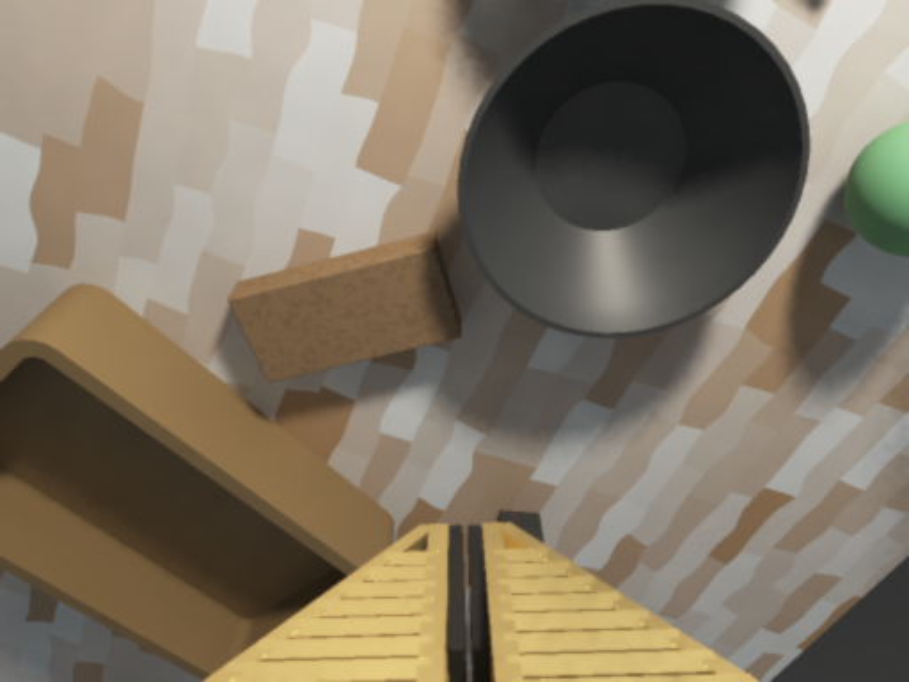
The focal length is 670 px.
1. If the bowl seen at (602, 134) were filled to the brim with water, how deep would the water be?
approx. 3.9cm
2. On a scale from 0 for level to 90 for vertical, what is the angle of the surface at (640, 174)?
approx. 0°
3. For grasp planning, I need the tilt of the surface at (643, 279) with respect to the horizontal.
approx. 50°
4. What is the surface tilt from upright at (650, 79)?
approx. 44°
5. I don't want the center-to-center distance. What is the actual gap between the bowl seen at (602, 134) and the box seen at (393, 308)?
approx. 2.8cm
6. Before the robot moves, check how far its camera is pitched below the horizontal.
approx. 59°
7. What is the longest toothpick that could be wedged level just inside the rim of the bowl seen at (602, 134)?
approx. 12.9cm
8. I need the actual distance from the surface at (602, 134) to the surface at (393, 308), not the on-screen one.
approx. 12.0cm
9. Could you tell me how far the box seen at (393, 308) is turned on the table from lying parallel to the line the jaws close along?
approx. 13°
